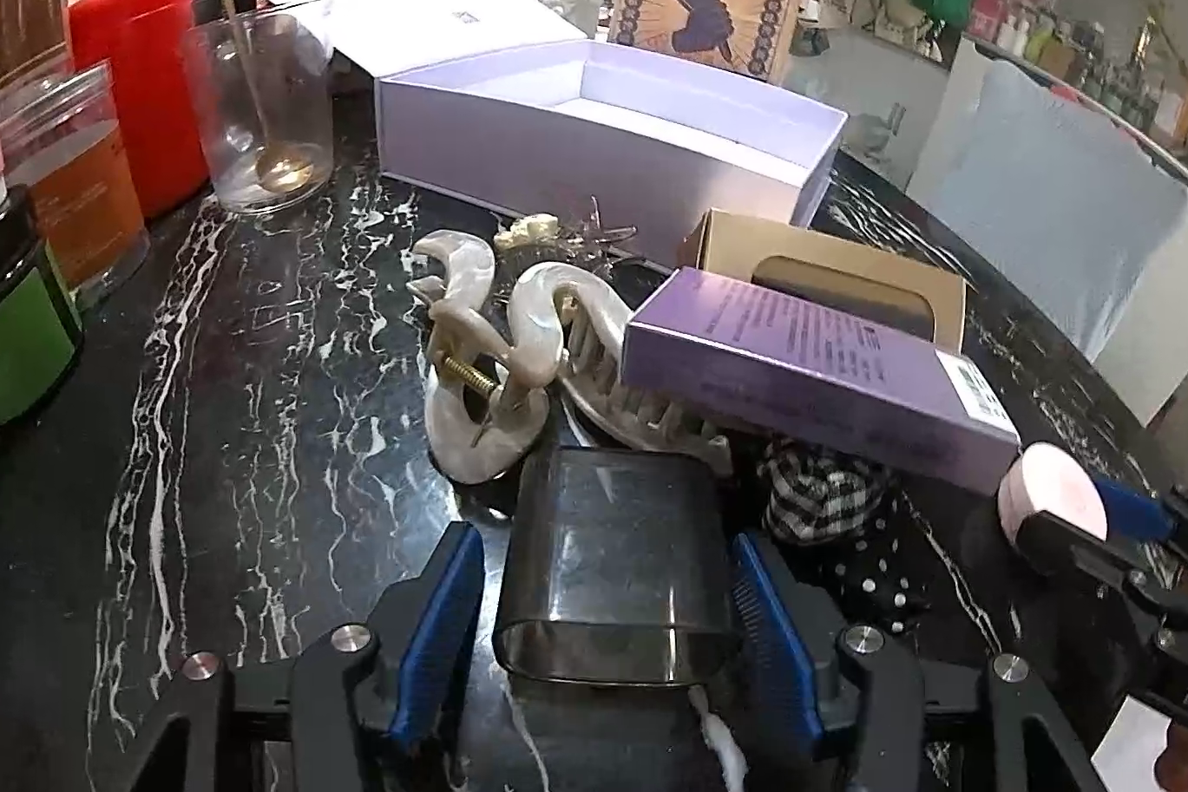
Along the viewing direction, how far away is the purple carton? Answer: Around 97mm
Ignore everything else; how wide is the smoky translucent case? Answer: Around 42mm
